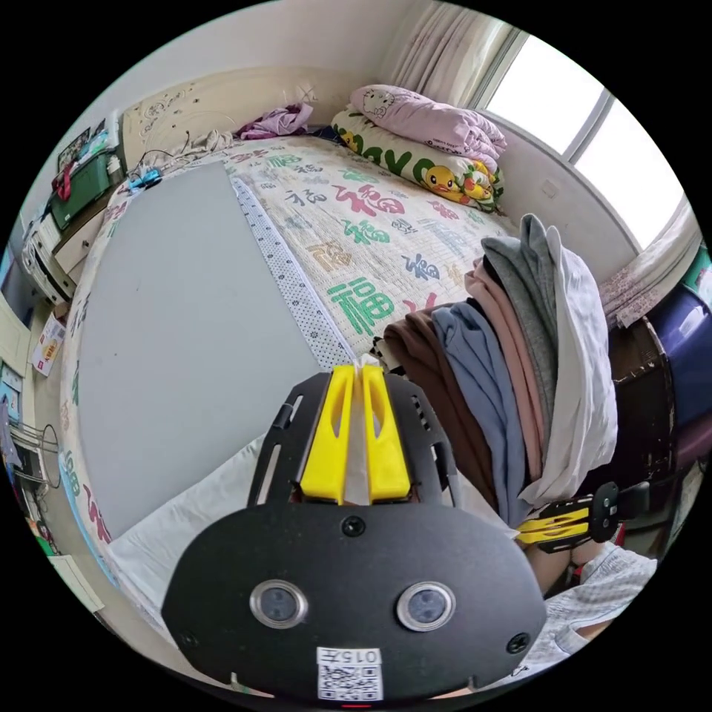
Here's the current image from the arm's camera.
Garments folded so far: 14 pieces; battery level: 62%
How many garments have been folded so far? So far, 14 pieces have been folded.
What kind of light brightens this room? Bright daylight from the window
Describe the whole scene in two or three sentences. A fisheye view shows a bedroom with a bed covered in a sheet printed with colourful Chinese characters, and a flat grey panel lying on it. A black gripper with yellow fingers is in the foreground, next to a row of folded garments in brown, blue, pink, grey and white. Rolled-up bedding sits near a bright window, and assorted household items line the left side.
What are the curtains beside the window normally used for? Blocking light and giving privacy
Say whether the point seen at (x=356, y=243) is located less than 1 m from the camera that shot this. yes
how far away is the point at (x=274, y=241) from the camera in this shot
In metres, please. 0.442 m
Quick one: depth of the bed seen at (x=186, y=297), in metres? 0.332 m
